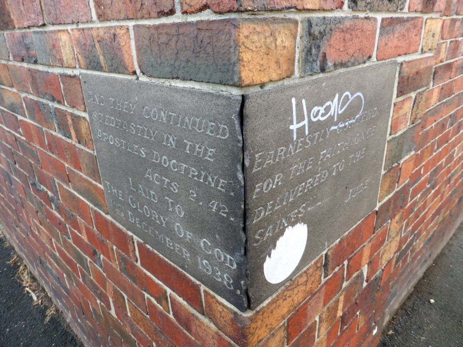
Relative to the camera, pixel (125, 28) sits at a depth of 62.4 centimetres.
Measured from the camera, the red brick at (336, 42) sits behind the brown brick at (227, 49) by 12.1 centimetres.
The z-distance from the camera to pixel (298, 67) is 57.1 centimetres.
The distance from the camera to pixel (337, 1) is 59.7 centimetres.
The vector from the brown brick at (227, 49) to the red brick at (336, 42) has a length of 21.0 centimetres.
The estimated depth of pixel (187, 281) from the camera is 72.6 centimetres.
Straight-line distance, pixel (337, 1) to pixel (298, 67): 12.3 centimetres.
